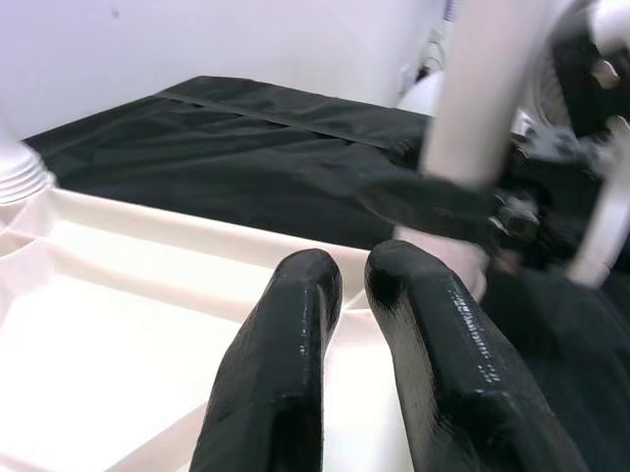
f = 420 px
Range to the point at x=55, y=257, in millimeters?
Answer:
Maybe 283 mm.
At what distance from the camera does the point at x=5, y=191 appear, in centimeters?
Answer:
I'd say 26.7 cm.
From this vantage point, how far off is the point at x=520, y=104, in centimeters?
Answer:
About 15.7 cm from the camera.
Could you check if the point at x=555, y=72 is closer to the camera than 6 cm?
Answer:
nope
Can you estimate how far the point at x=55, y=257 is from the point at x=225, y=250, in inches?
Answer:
Around 4.6 in.
